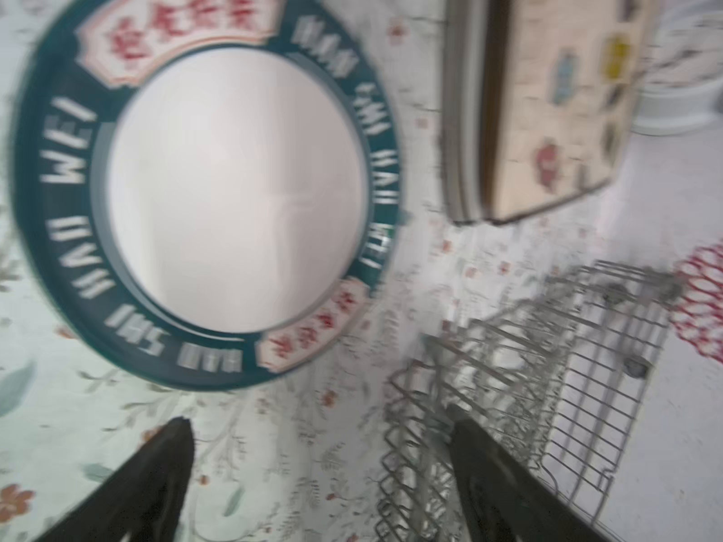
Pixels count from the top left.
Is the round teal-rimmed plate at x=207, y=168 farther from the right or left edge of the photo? right
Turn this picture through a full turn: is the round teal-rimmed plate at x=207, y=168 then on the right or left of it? left
